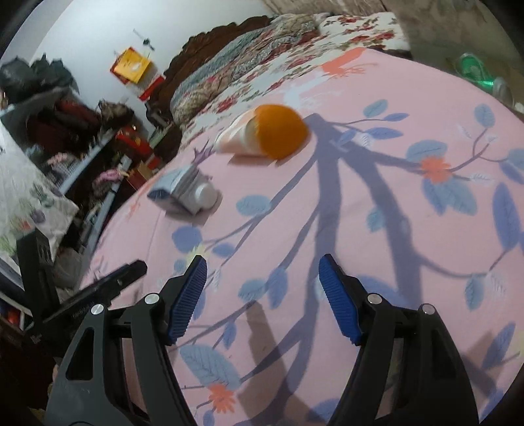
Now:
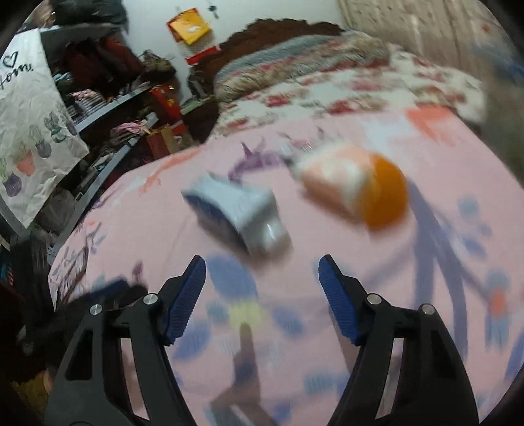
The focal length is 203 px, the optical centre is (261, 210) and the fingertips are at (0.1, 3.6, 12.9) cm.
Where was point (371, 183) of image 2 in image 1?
[255, 125]
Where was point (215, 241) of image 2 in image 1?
[177, 220]
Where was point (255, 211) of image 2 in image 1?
[184, 179]
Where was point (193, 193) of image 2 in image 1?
[152, 191]
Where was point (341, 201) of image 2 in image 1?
[245, 150]
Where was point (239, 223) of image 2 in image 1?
[175, 192]
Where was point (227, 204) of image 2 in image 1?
[168, 185]
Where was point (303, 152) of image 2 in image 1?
[223, 131]
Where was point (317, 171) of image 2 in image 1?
[227, 139]
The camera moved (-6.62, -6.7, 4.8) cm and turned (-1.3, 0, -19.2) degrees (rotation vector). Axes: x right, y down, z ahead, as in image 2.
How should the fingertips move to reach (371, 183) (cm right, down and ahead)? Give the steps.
In image 1: (255, 125)
Lens distortion: too large to triangulate
Estimated depth ~ 14.6 cm
Right of the camera ~ 8.9 cm
Down from the camera ~ -2.2 cm
Offset = (right, down, depth) - fingertips = (8.9, -2.2, 14.6) - (0.1, 3.6, 12.9) = (8.8, -5.8, 1.7) cm
Is that point where the fingertips would close? no
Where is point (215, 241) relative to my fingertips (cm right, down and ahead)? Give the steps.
In image 1: (177, 220)
Lens distortion: small
With the camera's turn undone = (177, 220) rotated by (1.3, 0, 19.2) degrees = (179, 187)
Shift in y = 187 - 241 = -54 px
Pixels from centre = 187 - 210 = -23 px
Depth = (focal length * move down - pixels from centre * move ahead) / shift = (203 * (-6.7) - (-23) * 4.8) / (-54) = (-1360.1 - (-110.4)) / (-54) = -1249.7 / (-54) = 23.1 cm
Right of the camera ~ -5.4 cm
Down from the camera ~ 3.6 cm
Offset = (right, down, depth) - fingertips = (-5.4, 3.6, 23.1) - (0.1, 3.6, 12.9) = (-5.5, 0.0, 10.2) cm
Is that point where the fingertips would close? no
